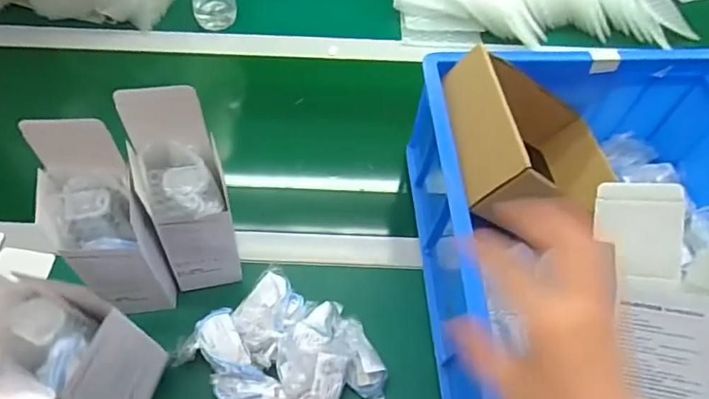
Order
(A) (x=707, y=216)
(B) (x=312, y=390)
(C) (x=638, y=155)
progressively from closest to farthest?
(B) (x=312, y=390) < (A) (x=707, y=216) < (C) (x=638, y=155)

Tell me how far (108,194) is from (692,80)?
65.6cm

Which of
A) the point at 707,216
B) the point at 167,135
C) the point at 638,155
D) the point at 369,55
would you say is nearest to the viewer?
the point at 167,135

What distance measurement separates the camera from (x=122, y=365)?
428 millimetres

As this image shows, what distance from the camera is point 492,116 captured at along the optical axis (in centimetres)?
51.6

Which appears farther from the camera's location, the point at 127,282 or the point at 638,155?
the point at 638,155

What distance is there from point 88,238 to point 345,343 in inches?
10.71

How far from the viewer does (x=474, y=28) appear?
32.91 inches

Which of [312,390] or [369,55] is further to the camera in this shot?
[369,55]

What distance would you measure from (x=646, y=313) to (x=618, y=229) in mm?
88

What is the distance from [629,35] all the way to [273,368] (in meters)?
0.738

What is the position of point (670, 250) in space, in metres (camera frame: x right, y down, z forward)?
(0.277, 0.045, 0.483)

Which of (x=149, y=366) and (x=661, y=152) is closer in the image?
(x=149, y=366)

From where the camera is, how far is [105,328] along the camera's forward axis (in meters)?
0.382

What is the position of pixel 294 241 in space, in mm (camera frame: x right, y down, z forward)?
(-76, 53, 661)

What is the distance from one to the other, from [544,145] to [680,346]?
320mm

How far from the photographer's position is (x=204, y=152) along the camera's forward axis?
48.2 cm

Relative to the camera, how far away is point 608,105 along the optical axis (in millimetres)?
668

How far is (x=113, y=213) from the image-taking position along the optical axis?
470mm

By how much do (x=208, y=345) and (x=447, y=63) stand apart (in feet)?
1.298

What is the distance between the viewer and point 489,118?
1.705 ft

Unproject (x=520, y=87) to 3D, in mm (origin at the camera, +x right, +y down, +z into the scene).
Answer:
(206, -140, 679)

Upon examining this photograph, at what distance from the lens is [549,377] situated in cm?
26.4
